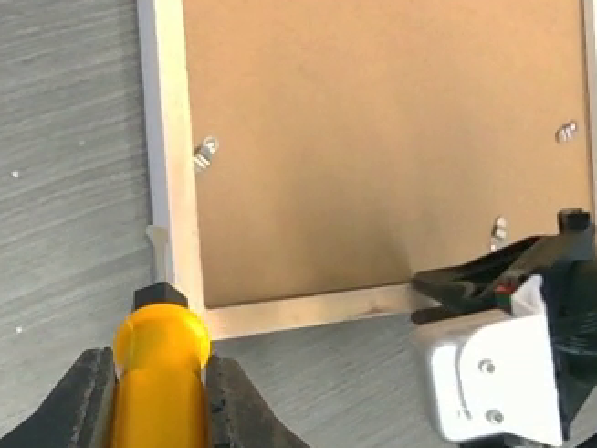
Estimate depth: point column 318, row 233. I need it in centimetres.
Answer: 44.7cm.
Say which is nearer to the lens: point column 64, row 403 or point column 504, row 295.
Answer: Point column 64, row 403.
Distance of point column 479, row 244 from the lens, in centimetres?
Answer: 51.1cm.
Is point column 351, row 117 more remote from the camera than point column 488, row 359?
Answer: Yes.
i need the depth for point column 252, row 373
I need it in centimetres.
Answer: 43.0cm.
